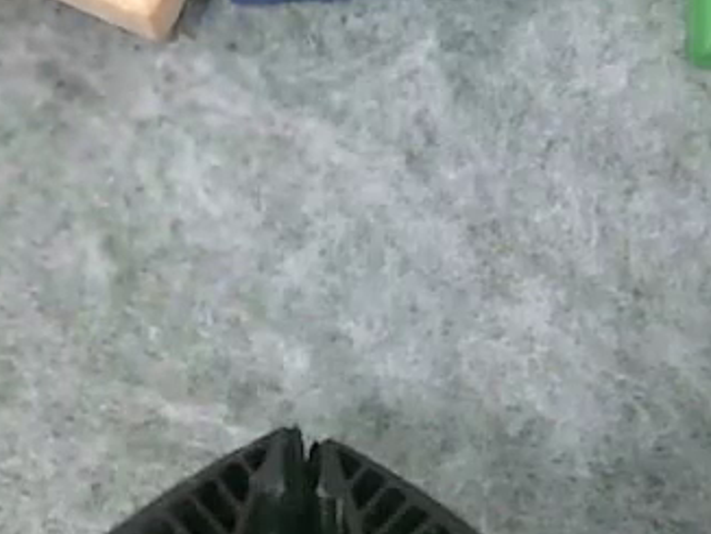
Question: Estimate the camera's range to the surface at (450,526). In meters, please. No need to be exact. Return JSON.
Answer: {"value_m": 0.11}

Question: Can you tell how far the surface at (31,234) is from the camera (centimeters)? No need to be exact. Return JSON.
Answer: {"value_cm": 14}

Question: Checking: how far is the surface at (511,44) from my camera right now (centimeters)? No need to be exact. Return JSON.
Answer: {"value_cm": 15}

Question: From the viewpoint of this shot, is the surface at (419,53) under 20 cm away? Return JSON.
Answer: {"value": true}

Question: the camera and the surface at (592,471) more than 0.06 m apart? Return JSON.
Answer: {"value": true}

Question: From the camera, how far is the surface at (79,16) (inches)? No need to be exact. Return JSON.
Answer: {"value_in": 6}

